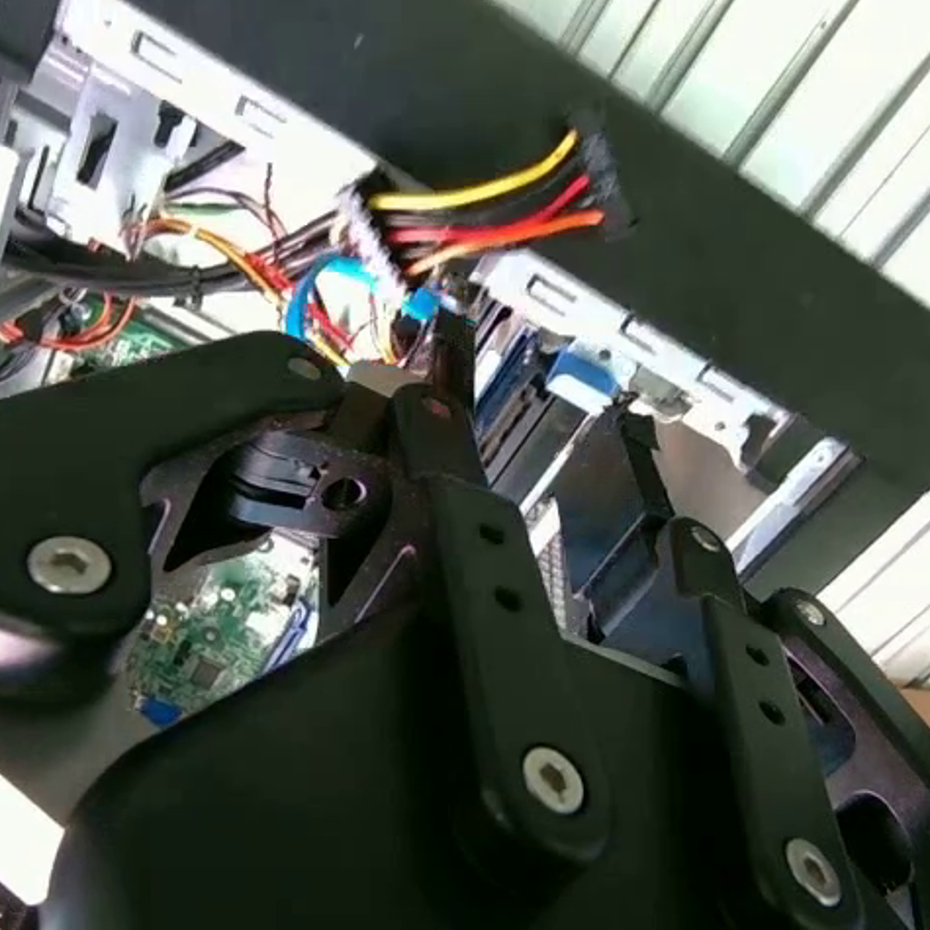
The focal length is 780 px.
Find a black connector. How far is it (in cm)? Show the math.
Pixel: (584, 118)
Edges: (580, 108), (620, 235)
Span in pixels = sqrt((620 - 580)^2 + (235 - 108)^2) = 133 px
Real span: about 2.3 cm
Depth = focal length * real span / span in pixels = 780 * 2.3 / 133 = 13.5 cm
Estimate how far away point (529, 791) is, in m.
0.061
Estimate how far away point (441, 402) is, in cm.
11.9
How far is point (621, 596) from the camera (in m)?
0.122
